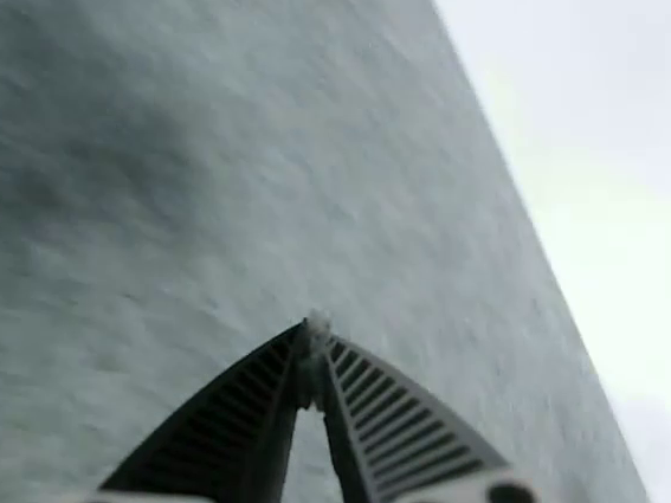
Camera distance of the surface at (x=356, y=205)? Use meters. 0.293 meters.
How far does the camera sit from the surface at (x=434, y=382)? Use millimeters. 293 millimeters.
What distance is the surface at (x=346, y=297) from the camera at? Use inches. 10.7 inches.
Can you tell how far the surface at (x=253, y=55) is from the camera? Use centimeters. 27.7 centimeters.
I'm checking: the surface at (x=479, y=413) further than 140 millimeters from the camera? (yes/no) Yes.
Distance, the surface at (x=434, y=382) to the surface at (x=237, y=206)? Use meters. 0.144 meters.
